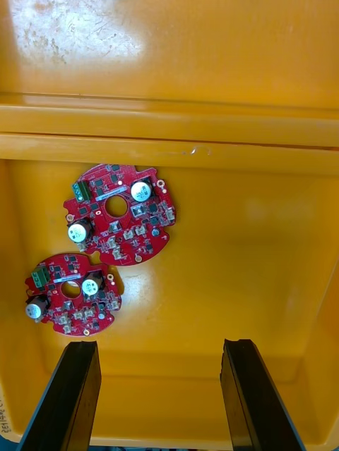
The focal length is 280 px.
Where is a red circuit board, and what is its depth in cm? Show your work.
Pixel: (81, 315)
Opposite edges: (27, 294), (119, 294)
Apparent size = 119 − 27 = 92 px
Physical size ≈ 9.1 cm
Distance = focal length × physical size ÷ apparent size = 280 × 9.1 ÷ 92 = 27.7 cm
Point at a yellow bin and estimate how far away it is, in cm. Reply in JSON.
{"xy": [244, 124], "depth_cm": 15.5}
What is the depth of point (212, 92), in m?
0.21
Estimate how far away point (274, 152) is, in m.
0.16
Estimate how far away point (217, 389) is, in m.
0.32
